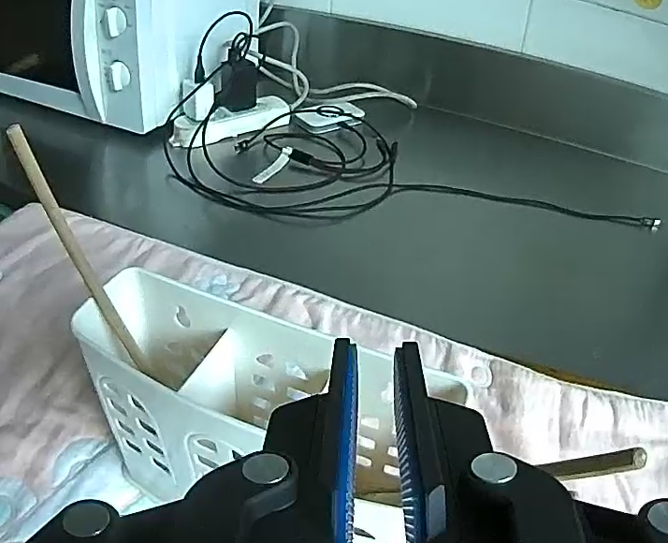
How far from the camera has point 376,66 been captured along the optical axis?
0.914 meters

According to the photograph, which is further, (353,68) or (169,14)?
(353,68)

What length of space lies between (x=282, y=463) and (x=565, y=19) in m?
0.871

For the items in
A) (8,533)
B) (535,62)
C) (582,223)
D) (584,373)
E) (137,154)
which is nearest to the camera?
(8,533)

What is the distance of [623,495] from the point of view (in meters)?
0.358

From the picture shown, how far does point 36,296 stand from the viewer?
0.479 meters

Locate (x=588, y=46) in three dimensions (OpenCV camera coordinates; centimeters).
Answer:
(38.9, -33.9, 77.4)

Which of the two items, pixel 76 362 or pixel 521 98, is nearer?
pixel 76 362

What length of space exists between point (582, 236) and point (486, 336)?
0.768 feet

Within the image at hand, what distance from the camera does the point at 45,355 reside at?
1.406 ft

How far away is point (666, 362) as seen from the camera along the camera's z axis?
0.486 m

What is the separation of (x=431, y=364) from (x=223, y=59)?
53.4 cm

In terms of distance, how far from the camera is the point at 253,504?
0.076 m

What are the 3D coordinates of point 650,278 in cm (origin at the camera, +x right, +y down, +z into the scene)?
(36.0, 1.5, 59.0)

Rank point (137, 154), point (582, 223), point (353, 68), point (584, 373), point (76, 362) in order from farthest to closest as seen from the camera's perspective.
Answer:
1. point (353, 68)
2. point (137, 154)
3. point (582, 223)
4. point (584, 373)
5. point (76, 362)

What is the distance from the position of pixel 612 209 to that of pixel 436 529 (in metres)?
0.733

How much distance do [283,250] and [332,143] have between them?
240 millimetres

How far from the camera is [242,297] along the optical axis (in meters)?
0.508

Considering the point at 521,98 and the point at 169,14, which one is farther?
the point at 521,98

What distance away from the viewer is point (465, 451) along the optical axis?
90mm

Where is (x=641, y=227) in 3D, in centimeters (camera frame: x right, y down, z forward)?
(39.7, -5.0, 67.0)

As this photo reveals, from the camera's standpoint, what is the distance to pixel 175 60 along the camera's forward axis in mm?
730

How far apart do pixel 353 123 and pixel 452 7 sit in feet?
0.826
